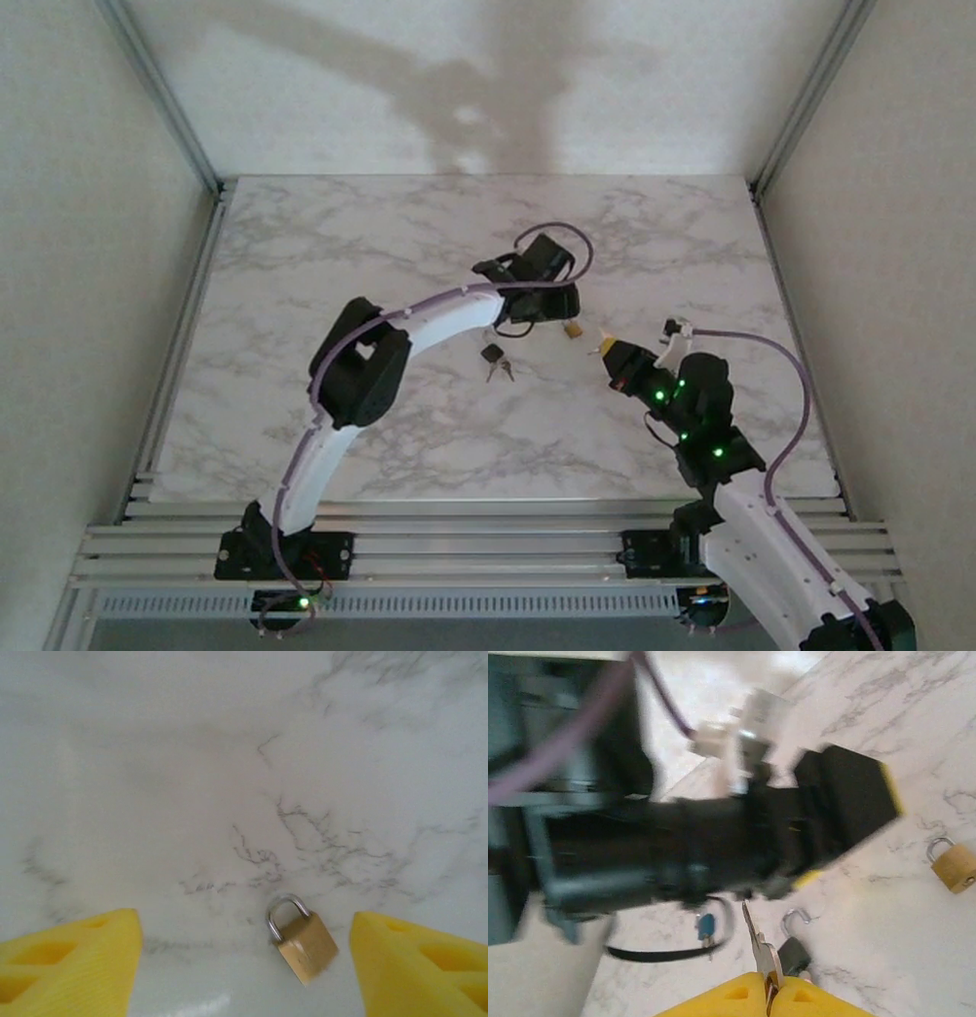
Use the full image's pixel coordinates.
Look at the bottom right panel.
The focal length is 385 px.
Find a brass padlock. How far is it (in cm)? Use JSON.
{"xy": [957, 864], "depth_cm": 24.0}
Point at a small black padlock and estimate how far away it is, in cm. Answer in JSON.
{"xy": [794, 956], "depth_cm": 31.6}
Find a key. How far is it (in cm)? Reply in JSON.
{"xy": [761, 949], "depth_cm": 10.0}
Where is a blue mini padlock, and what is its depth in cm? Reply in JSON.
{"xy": [705, 926], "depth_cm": 46.1}
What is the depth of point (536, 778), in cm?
15.1
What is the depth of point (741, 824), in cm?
19.7
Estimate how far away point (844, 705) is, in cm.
45.3
